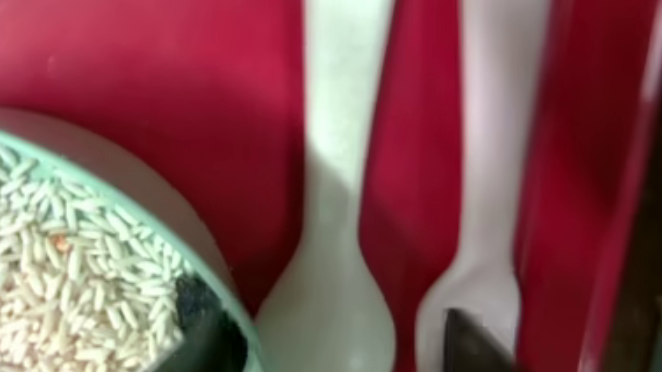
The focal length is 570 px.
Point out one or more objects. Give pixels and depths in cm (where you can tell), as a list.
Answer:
- fork [501,85]: 11.4 cm
- green bowl [155,200]
- spoon [346,85]: 11.3 cm

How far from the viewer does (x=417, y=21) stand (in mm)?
114

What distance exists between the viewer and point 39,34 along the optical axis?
0.358ft

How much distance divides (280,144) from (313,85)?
15 mm

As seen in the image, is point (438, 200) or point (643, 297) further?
point (643, 297)

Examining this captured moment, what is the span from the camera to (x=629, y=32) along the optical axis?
0.369 feet

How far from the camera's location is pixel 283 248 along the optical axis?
12.8 cm

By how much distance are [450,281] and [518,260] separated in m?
0.017

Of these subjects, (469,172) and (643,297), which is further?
(643,297)

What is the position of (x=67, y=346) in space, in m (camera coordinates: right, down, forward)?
(-0.049, 0.030, 0.110)

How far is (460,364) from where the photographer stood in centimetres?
7.9

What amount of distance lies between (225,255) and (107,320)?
0.088 ft

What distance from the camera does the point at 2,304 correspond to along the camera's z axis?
0.350 ft

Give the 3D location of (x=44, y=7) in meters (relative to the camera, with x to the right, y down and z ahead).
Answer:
(-0.055, -0.034, 0.108)

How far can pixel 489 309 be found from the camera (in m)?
0.132

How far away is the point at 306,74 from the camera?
4.51 inches
